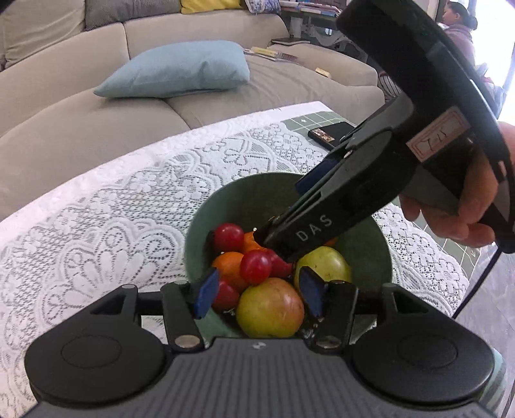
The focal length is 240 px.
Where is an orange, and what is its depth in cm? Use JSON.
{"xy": [228, 261], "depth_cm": 23.2}
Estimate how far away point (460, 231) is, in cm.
9.7
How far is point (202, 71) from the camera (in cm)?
55.7
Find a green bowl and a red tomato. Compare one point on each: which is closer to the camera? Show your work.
Green bowl: at (249, 201), depth: about 28.0 cm
Red tomato: at (256, 264), depth: about 21.6 cm
Compare the depths: 21.6 < 28.0
Closer to the camera: red tomato
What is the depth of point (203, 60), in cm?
55.2
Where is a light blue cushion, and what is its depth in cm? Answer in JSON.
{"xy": [181, 68], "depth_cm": 54.2}
